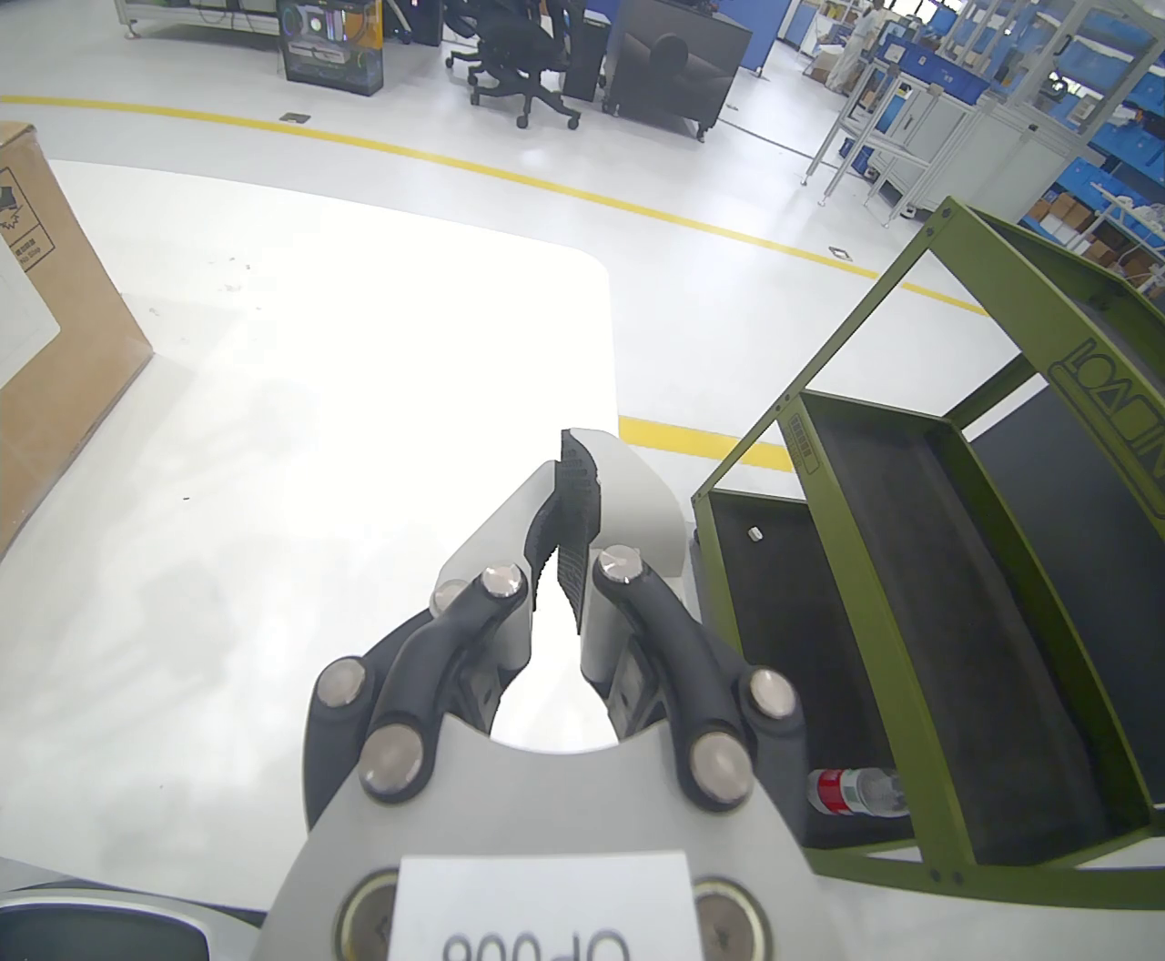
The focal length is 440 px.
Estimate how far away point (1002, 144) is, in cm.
252.9
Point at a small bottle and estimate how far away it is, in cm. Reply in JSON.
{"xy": [871, 792], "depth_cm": 60.6}
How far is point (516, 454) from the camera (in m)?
0.352
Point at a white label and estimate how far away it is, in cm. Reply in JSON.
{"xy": [616, 905], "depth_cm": 4.5}
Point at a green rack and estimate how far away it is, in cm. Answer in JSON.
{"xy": [912, 612], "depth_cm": 56.4}
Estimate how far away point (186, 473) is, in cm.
28.9
